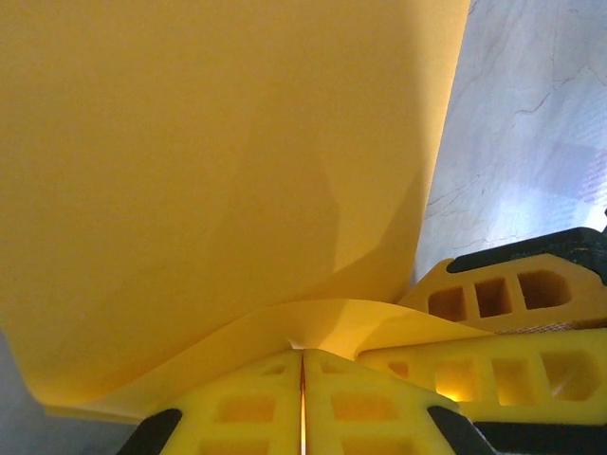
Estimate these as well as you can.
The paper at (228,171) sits 61 mm from the camera.
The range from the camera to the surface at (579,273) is 89 mm.
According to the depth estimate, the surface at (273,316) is 80 mm from the camera.
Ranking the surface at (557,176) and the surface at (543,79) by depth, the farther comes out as the surface at (557,176).
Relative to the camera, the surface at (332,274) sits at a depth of 90 mm.
